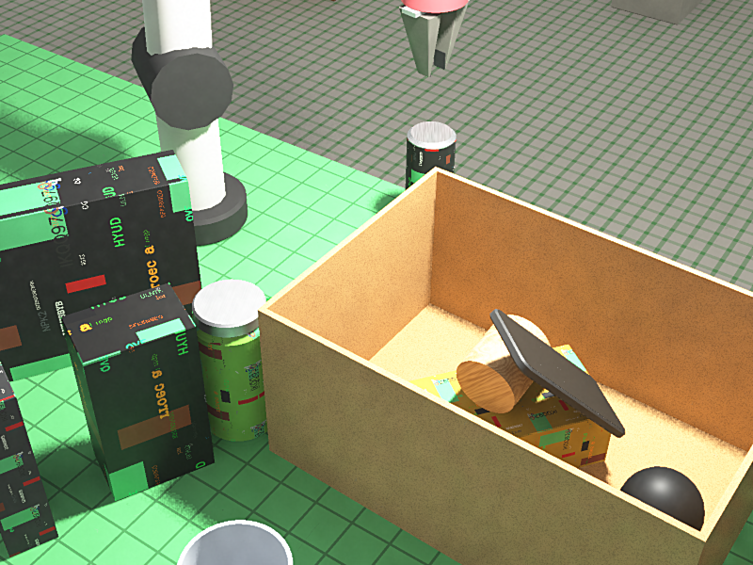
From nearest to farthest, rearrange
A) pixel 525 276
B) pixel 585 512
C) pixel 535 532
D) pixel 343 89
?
pixel 585 512 → pixel 535 532 → pixel 525 276 → pixel 343 89

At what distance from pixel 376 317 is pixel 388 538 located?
22.7 cm

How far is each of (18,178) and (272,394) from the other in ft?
1.874

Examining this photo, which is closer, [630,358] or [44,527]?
[44,527]

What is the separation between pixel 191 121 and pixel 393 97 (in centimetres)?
179.5

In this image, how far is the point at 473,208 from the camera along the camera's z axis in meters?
0.991

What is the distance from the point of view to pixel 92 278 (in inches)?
38.32

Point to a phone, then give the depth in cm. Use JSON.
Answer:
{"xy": [556, 373], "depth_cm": 82.8}

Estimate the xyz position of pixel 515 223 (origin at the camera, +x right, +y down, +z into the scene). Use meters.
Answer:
(0.130, -0.055, 0.969)

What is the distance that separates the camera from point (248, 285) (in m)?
0.899

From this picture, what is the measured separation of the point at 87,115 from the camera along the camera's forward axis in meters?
1.398

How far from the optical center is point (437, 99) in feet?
9.266

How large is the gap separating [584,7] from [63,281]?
264.9 cm

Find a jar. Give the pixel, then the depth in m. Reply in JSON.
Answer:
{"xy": [232, 358], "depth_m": 0.879}

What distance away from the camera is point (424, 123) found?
1.130 meters

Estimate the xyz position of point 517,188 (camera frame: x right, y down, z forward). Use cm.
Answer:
(33.8, -22.5, 249.7)

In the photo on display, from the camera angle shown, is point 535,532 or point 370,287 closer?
point 535,532

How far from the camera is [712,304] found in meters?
0.882

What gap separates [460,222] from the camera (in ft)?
3.317
